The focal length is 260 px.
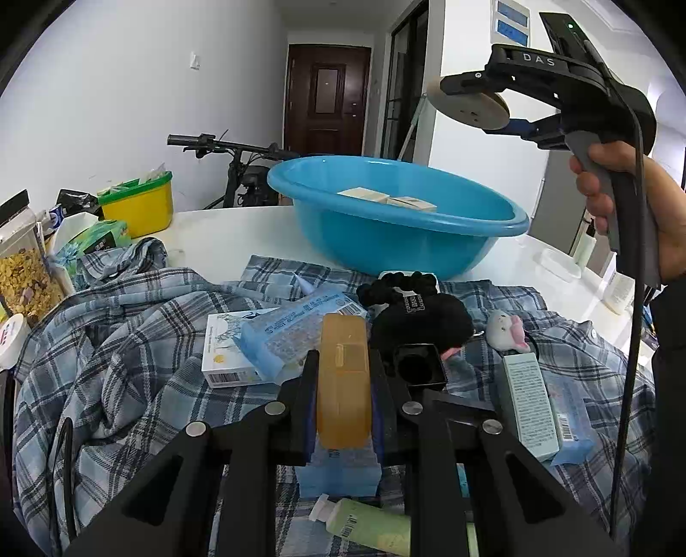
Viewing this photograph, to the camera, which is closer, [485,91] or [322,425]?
[322,425]

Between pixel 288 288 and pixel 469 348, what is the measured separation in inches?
7.11

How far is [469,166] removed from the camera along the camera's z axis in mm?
1366

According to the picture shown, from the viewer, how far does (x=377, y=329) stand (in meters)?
0.170

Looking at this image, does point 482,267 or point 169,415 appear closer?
point 169,415

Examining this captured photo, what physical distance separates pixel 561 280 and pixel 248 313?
478mm

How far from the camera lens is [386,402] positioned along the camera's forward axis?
0.083 m

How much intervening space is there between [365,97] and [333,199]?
4.079m

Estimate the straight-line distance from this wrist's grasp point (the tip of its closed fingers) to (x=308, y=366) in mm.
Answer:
32

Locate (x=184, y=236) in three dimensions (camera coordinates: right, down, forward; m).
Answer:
(-0.246, -0.084, 0.354)

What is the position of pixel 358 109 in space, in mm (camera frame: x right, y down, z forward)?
(245, -2703, 3278)

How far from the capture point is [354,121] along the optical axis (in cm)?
339.8

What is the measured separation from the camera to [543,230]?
1.433 metres

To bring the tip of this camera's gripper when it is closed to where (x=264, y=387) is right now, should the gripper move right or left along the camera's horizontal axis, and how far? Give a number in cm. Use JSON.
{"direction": "left", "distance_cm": 5.3}

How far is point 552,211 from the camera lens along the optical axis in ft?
4.338

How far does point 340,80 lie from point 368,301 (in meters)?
4.165

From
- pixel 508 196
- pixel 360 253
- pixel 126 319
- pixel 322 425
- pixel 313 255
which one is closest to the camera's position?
pixel 322 425

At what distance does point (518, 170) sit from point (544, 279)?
5.080 ft

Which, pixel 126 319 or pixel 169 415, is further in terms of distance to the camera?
pixel 126 319

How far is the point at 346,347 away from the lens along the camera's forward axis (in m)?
0.107

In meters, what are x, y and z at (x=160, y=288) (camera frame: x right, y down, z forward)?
(-0.174, -0.001, 0.209)

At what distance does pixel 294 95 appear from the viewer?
10.138ft

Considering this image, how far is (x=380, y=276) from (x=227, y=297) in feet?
0.489

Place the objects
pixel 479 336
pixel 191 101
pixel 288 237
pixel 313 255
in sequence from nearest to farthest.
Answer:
1. pixel 479 336
2. pixel 313 255
3. pixel 288 237
4. pixel 191 101

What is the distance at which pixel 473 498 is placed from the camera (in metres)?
0.051

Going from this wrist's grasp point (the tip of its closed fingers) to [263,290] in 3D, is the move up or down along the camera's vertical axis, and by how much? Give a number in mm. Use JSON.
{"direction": "up", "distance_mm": 34}

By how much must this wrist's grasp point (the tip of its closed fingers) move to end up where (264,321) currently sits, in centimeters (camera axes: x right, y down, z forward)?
(-4.6, -1.5, 2.1)
